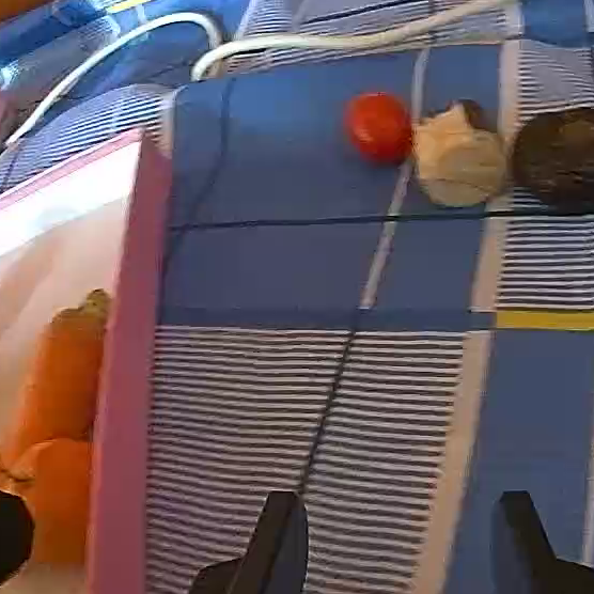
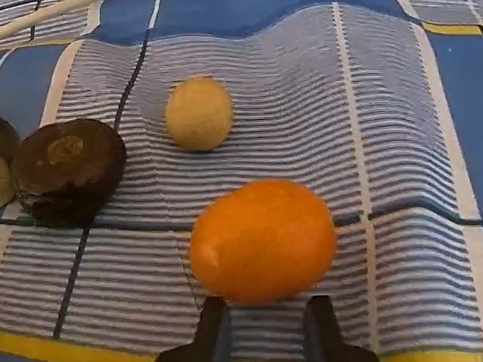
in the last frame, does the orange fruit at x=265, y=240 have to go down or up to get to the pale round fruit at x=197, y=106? up
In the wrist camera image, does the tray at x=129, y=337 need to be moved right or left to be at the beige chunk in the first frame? right
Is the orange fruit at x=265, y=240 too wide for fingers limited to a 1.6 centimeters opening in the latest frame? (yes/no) yes
